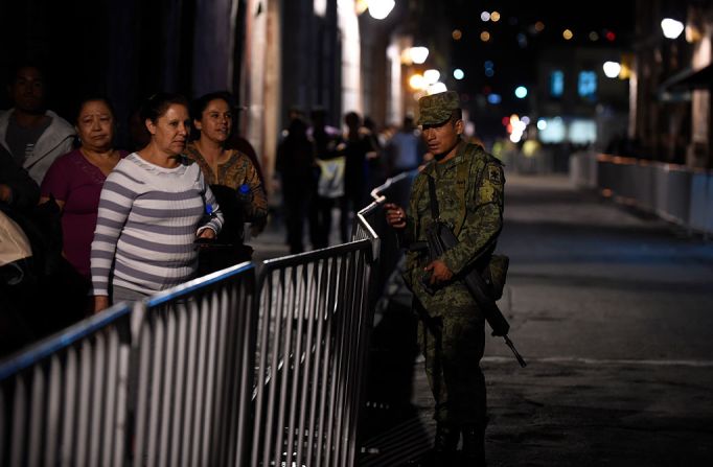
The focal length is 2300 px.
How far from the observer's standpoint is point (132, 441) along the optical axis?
21.2 ft

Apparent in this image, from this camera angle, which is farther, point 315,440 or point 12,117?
point 12,117

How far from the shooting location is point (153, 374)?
6.64m

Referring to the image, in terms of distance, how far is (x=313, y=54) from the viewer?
49020 mm

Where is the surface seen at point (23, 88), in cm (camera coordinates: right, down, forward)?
(-195, -85, 1348)

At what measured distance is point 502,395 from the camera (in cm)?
1466

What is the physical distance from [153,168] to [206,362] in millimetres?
3350

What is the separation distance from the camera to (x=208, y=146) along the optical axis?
13488mm

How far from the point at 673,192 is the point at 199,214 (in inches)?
1151

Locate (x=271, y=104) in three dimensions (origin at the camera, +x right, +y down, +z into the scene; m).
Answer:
(-1.62, -2.45, 43.81)

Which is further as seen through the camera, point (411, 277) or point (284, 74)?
point (284, 74)

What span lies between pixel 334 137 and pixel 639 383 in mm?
16122

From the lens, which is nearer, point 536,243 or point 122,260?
point 122,260

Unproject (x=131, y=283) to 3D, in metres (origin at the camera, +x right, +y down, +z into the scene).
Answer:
(-1.05, 0.23, 10.66)

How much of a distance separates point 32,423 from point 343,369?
5.43 m

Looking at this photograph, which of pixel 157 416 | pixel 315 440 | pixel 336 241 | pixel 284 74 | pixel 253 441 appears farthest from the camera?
pixel 284 74

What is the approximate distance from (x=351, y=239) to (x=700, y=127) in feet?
163

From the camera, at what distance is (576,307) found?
2188 centimetres

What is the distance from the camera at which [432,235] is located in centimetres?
1124

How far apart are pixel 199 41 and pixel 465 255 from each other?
49.2 ft

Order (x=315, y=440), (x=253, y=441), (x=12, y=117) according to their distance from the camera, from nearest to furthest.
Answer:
(x=253, y=441), (x=315, y=440), (x=12, y=117)

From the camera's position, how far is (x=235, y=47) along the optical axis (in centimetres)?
2985

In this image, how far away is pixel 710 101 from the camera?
5969cm
